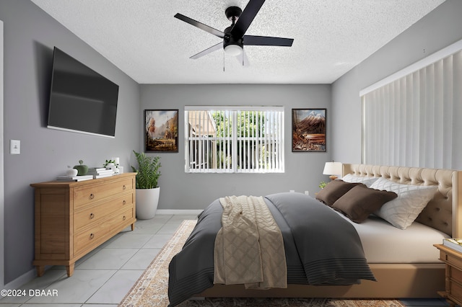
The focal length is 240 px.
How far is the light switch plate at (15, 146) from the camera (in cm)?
218.0
